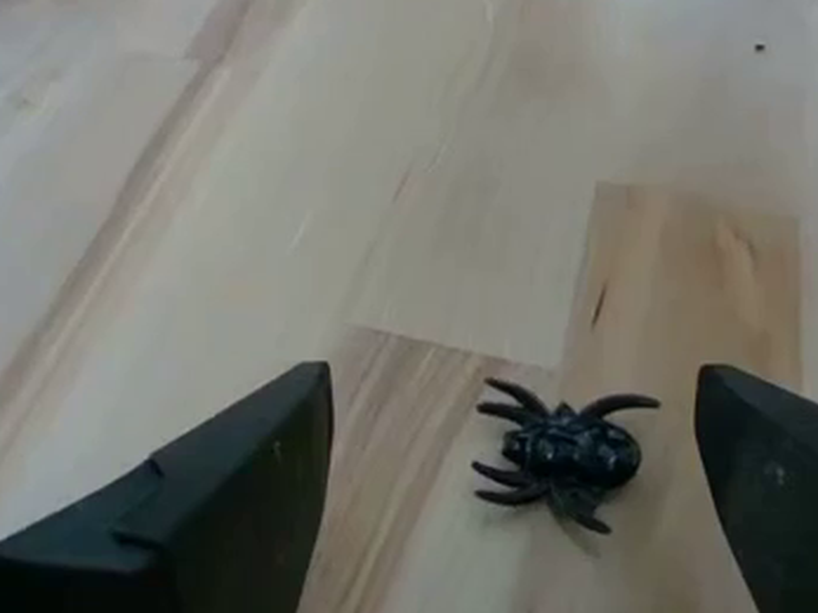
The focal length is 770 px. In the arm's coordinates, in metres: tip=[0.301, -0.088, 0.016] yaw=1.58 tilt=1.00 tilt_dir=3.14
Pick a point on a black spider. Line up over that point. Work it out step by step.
Black spider: pixel (574, 453)
Going straight down, the gripper lands at: (504, 463)
Error right in the image ≈ 0.011 m
Error up in the image ≈ 0.002 m
Image right, in the arm's axes = (cos(yaw), sin(yaw)) = (cos(1.58), sin(1.58)) = (-0.009, 1.000)
Image up, in the arm's axes = (-sin(yaw), cos(yaw)) = (-1.000, -0.009)
Move = error right × image right + error up × image up = 0.011 × (-0.009, 1.000) + 0.002 × (-1.000, -0.009) = (-0.002, 0.011) m
Goal = tip + move = (0.301, -0.088) + (-0.002, 0.011) = (0.299, -0.077) m
Distance to move = √((-0.002)² + 0.011²) = 0.011 m
Lined up to begin with (within 0.02 m)? 0.011 < 0.02, so yes
